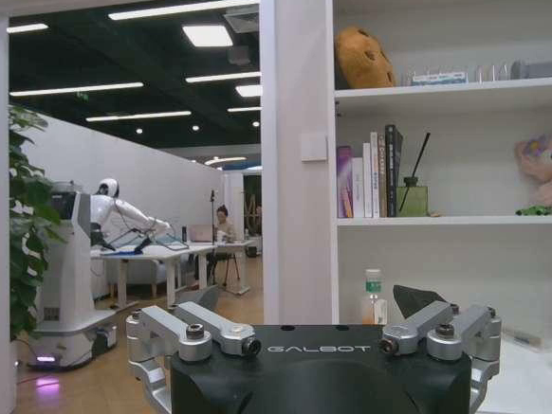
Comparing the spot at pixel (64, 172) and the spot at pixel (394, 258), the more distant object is the spot at pixel (64, 172).
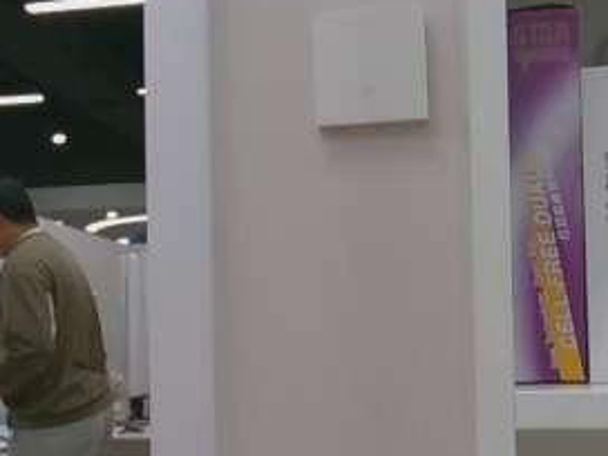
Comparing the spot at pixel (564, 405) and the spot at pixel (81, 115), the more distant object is the spot at pixel (81, 115).
